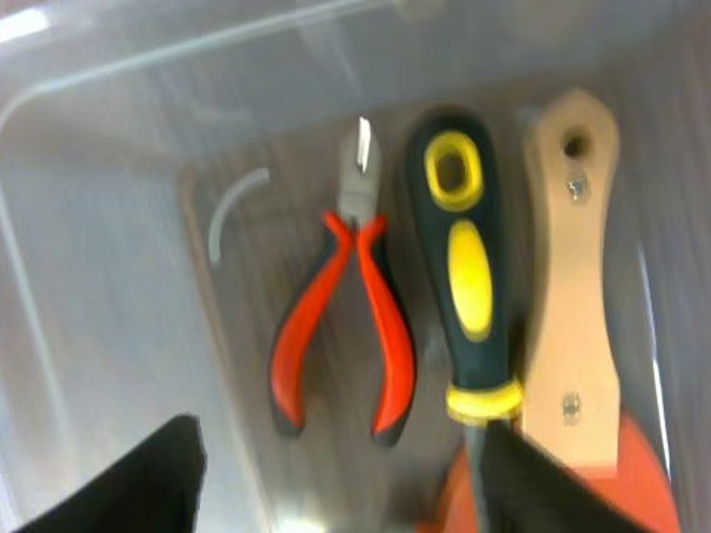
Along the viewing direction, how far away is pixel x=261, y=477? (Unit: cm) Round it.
Pixel x=261, y=477 appears at a camera distance of 19 cm.
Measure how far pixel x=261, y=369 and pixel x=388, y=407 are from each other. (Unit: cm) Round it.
The distance from pixel x=261, y=369 to pixel x=388, y=407 is 5 cm.
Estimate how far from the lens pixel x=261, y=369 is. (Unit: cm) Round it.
Pixel x=261, y=369 is at a depth of 19 cm.
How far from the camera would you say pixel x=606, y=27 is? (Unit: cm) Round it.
Pixel x=606, y=27 has a depth from the camera of 17 cm.
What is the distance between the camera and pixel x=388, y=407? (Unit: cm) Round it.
From where the picture was taken, pixel x=388, y=407 is about 18 cm away.
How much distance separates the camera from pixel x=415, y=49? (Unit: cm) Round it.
Pixel x=415, y=49 appears at a camera distance of 17 cm.
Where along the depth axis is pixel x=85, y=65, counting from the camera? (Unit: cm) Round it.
The range from the camera to pixel x=85, y=65 is 17 cm.
